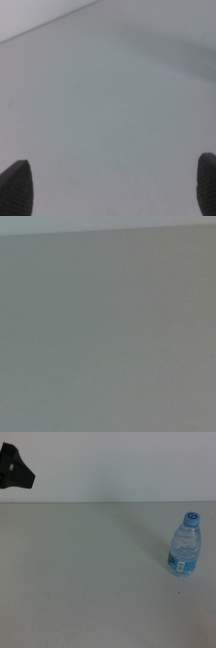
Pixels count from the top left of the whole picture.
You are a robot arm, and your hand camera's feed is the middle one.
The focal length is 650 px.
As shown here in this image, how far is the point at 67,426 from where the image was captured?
0.379 m

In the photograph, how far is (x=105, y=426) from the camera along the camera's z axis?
38.1cm

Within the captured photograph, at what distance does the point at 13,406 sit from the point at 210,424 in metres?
0.113

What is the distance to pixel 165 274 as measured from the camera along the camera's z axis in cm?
57.3

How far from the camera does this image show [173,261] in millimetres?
599

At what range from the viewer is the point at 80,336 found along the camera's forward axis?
1.555ft

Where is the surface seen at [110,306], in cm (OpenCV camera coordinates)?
(0.2, -1.3, 51.8)

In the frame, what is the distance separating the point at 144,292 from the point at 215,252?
105mm

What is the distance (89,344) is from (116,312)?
5.4 centimetres

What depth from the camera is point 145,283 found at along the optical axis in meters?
0.557

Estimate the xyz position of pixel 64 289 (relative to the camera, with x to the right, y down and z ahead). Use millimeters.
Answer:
(-35, -29, 545)

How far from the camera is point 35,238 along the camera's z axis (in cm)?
64.6

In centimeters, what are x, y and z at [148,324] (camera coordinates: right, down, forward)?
(2.9, 0.0, 49.5)

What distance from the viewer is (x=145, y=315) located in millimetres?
506

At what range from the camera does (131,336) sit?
47.6 centimetres
